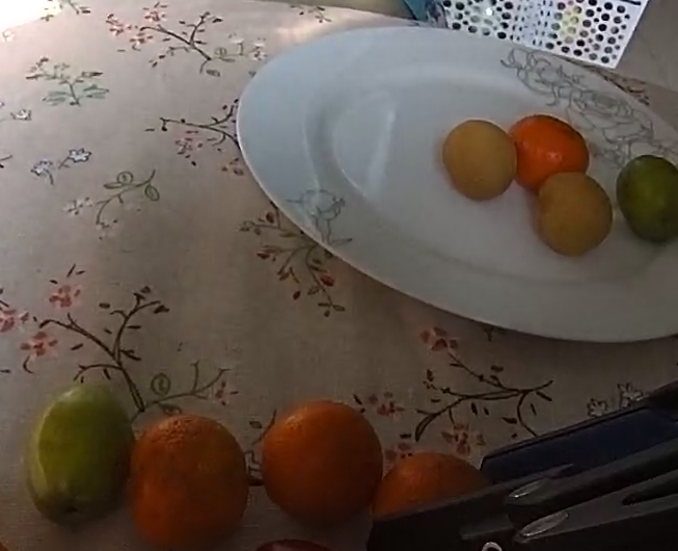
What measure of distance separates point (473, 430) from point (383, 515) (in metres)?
0.058

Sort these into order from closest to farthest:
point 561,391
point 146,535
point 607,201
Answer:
1. point 146,535
2. point 561,391
3. point 607,201

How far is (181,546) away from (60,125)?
20.5cm

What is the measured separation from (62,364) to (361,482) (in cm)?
9.7

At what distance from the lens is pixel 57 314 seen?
0.228 metres

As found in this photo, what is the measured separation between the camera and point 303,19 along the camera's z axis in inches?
15.12

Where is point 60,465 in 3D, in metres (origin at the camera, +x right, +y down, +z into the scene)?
(-0.063, 0.042, 0.164)

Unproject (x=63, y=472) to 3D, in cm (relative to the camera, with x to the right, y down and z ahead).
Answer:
(-6.2, 4.3, 16.3)

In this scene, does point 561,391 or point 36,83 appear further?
point 36,83

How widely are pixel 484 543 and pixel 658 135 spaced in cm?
26.5

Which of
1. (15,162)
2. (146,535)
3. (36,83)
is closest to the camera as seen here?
(146,535)

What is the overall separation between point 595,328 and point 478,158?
77 millimetres

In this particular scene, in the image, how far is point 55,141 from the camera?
296 millimetres

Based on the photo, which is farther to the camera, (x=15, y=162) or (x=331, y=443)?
(x=15, y=162)

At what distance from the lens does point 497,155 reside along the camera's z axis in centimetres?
27.7

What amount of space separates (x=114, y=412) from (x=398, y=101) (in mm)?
207

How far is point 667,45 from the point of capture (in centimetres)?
149.5

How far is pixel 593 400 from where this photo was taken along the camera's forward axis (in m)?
0.227

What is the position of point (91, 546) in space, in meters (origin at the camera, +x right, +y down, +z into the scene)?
(-0.058, 0.063, 0.169)

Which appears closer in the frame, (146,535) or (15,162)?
(146,535)

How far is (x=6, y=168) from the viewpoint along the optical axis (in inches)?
11.13

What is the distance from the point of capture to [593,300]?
24.9 centimetres

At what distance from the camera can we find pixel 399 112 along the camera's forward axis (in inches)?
12.91
